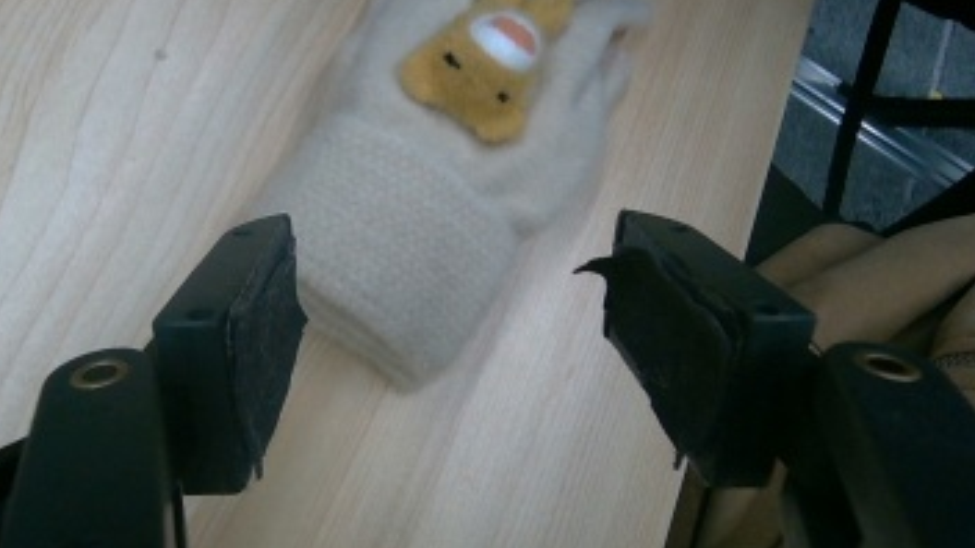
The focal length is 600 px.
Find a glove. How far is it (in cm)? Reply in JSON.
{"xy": [414, 206], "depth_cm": 16.9}
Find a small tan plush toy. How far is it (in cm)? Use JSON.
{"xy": [472, 70], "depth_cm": 17.0}
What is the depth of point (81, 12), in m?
0.21
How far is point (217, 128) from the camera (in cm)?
20.8
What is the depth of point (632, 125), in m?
0.25
